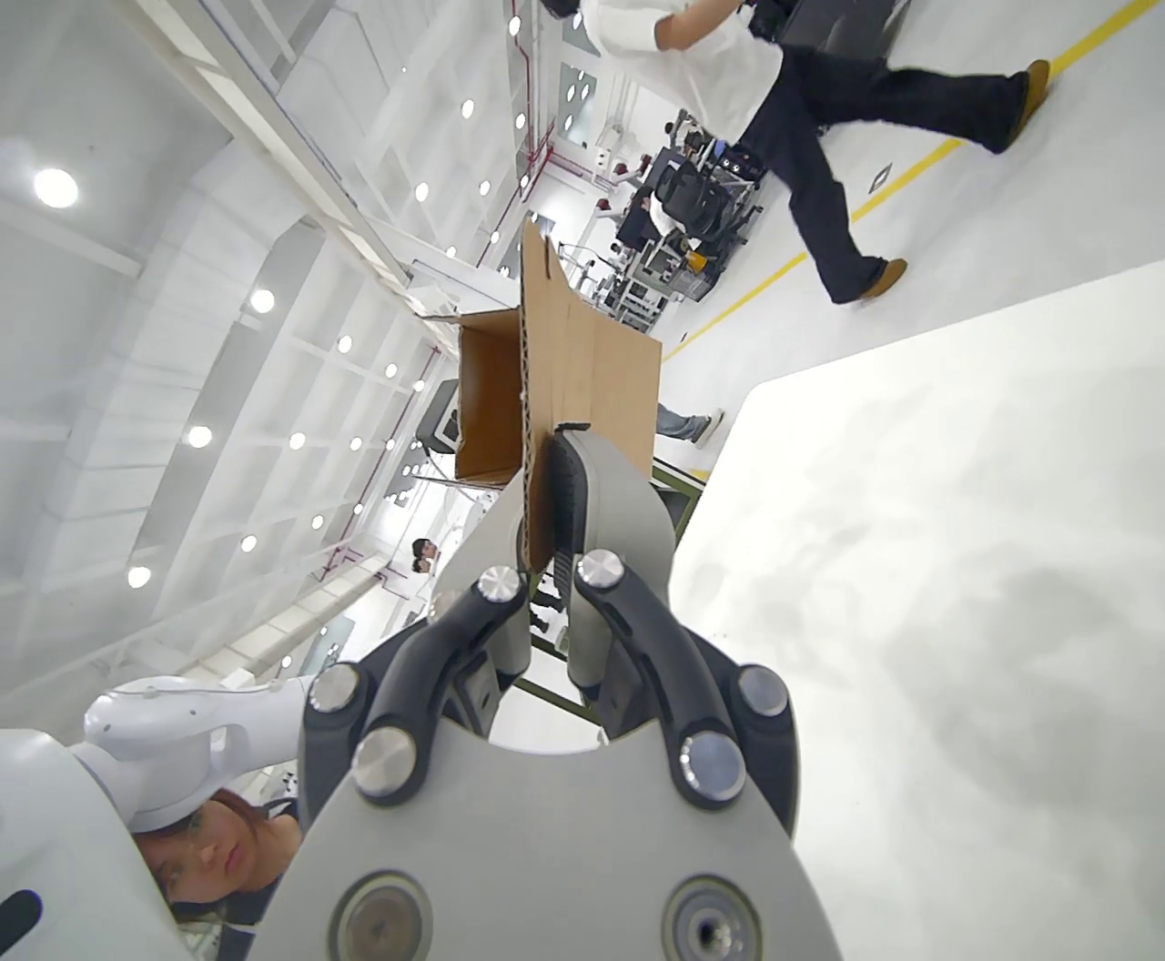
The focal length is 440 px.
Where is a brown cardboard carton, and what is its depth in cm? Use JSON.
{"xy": [540, 365], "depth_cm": 11.3}
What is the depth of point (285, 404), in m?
4.605
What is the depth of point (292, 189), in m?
3.650
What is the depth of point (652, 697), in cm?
6.7
